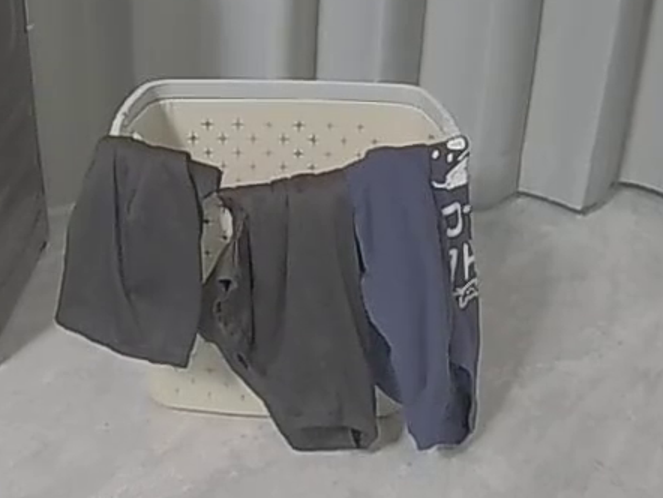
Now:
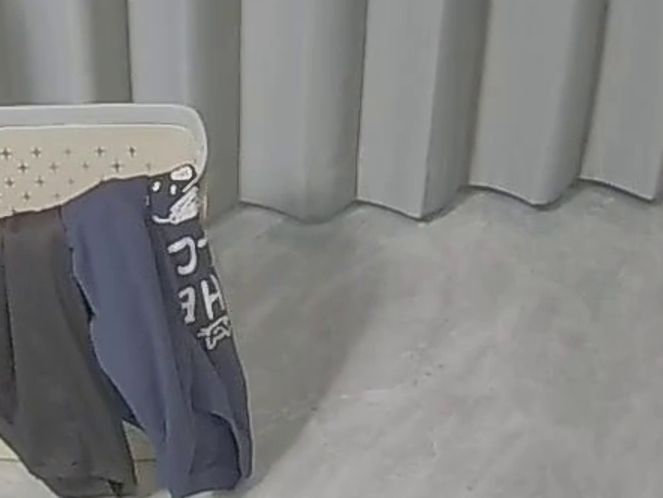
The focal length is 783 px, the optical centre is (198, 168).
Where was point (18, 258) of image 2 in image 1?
[302, 216]
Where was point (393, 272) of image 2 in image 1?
[561, 257]
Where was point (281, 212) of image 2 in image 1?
hidden
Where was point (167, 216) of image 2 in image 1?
[443, 182]
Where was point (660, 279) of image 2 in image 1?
out of view
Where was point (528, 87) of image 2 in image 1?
out of view
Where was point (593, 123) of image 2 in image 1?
out of view
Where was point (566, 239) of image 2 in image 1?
out of view
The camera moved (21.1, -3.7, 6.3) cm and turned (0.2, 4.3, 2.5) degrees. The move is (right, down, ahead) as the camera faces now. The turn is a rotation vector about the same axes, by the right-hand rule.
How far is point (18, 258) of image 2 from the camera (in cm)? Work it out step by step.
Same point in image 1: (302, 216)
Lens distortion: small
Corrected for the turn = (302, 216) rotated by (-0.2, -4.3, -2.5) degrees = (245, 215)
Shift in x = 245 - 18 = 227 px
Pixels from centre = 245 - 198 = 47 px
Depth = (focal length × move right - pixels from centre × move ahead) / shift = (783 × 21.1 - 47 × 6.3) / 227 = (16521.3 - 296.1) / 227 = 16225.2 / 227 = 71.5 cm
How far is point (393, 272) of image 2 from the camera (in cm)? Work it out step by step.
Same point in image 1: (561, 257)
Lens distortion: too large to triangulate
Depth ≈ 122.6 cm
